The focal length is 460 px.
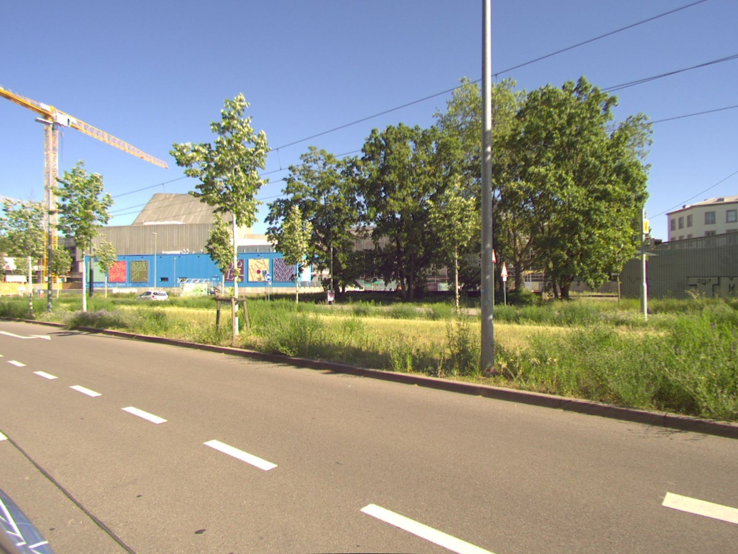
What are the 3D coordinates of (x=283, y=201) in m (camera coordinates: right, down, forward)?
(-8.16, -6.99, 43.76)

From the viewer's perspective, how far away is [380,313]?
20.4 meters

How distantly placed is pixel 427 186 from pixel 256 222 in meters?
29.6

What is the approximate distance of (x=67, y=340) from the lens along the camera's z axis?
42.5 ft

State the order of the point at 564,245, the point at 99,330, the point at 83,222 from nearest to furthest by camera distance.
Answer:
the point at 99,330 < the point at 83,222 < the point at 564,245

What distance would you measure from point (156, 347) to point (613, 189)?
1166 inches

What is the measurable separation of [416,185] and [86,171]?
2775 cm

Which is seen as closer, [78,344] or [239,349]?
[239,349]

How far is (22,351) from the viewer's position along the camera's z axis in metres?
11.0

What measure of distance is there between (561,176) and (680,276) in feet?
36.3

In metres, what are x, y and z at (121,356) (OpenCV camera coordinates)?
(-5.26, 1.63, 9.75)

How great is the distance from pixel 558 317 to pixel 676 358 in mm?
10242

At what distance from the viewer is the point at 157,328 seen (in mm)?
13334

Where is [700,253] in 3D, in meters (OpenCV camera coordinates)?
(22.89, -1.60, 31.90)

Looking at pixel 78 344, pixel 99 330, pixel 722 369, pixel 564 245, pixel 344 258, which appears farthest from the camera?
pixel 344 258

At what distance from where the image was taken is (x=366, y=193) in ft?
133

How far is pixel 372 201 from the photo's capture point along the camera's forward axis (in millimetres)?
43355

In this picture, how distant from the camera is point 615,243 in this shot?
3184 centimetres

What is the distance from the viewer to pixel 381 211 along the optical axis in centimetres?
3809

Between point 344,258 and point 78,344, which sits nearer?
point 78,344

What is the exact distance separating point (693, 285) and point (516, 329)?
87.6ft

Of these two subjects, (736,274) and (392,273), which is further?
(392,273)

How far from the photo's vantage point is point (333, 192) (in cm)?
4282
